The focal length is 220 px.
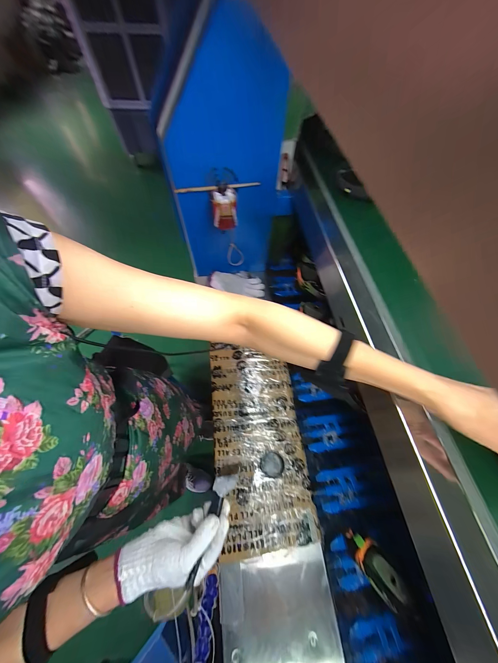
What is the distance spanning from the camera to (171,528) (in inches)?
13.49

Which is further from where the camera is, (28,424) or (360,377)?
(360,377)

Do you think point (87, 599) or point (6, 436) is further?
point (87, 599)

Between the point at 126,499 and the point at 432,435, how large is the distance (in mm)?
486

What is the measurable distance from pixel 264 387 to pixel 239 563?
1.306 feet

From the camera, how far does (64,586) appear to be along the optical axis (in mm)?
296

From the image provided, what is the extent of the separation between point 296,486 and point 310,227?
31.48 inches

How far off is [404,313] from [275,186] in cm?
48.3

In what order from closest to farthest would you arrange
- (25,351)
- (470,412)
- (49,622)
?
(25,351)
(470,412)
(49,622)

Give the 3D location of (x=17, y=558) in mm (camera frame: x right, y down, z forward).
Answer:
(-180, 178, 174)

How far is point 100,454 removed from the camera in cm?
24.1

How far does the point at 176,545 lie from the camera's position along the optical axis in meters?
0.318

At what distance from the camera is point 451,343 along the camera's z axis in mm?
470

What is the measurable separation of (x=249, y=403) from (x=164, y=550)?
0.376 m

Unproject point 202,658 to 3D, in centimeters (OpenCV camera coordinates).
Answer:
(-7.4, 51.9, 35.2)

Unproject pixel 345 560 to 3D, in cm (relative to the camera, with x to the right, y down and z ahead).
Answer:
(22.9, 54.0, 52.4)

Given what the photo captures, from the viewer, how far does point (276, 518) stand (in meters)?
0.530

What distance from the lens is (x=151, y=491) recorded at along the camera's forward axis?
435 mm

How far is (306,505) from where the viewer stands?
0.543m

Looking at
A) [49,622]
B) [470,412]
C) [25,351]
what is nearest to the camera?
[25,351]

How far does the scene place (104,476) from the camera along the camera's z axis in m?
0.263

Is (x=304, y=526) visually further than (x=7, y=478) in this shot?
Yes

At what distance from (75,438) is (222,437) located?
1.494ft
